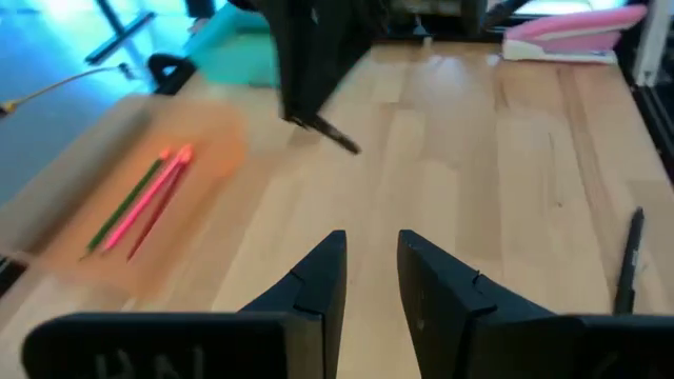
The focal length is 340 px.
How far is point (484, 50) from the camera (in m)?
0.60
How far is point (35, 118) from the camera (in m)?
2.20
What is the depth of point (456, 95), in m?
0.53
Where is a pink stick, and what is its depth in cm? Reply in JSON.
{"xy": [185, 151], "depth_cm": 48.5}
